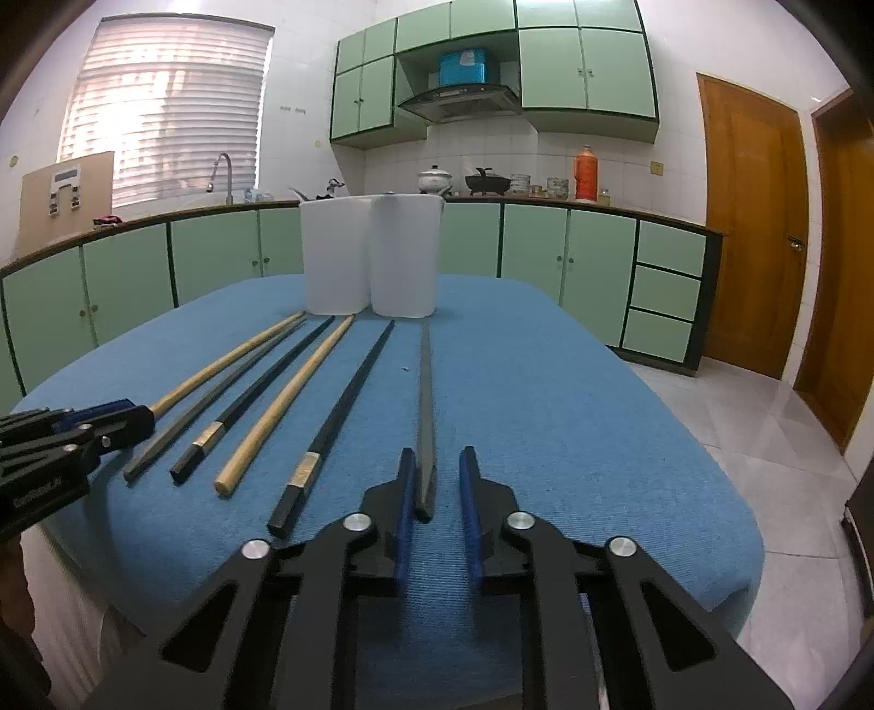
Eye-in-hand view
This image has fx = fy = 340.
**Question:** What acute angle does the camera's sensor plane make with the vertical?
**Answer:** 22 degrees.

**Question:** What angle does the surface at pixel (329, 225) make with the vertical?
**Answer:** 2 degrees.

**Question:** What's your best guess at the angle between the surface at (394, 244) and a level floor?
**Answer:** 88 degrees.

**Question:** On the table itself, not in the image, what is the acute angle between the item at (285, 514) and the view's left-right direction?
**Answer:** 76 degrees.

